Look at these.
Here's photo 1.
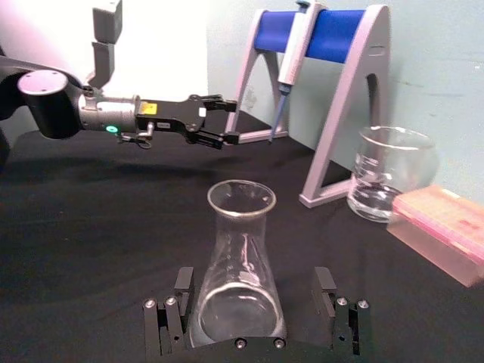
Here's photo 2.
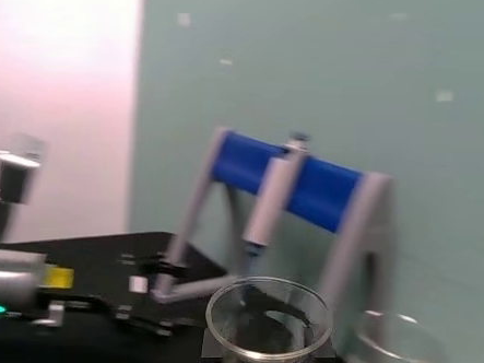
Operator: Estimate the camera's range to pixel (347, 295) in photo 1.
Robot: ~0.310 meters
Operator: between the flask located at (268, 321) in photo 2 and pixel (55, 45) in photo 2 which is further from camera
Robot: pixel (55, 45) in photo 2
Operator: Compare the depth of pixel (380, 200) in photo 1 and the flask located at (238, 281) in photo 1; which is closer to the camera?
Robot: the flask located at (238, 281) in photo 1
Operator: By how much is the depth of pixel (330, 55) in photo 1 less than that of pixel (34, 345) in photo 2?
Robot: 0.083 meters
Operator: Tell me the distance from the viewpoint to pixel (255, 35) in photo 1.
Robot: ~0.579 meters
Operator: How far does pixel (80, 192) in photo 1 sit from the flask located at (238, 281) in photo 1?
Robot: ~0.373 meters
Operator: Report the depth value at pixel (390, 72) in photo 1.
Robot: ~0.461 meters
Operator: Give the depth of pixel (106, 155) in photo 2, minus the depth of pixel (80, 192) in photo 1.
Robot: 0.630 meters
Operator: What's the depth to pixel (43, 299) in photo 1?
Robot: ~0.296 meters
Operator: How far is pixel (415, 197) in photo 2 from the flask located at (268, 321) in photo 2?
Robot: ~0.370 meters
